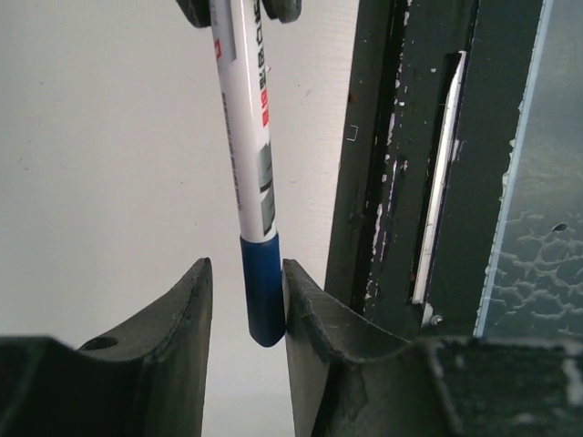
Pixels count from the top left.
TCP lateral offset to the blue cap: 0.4 cm to the right
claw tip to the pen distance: 9.1 cm
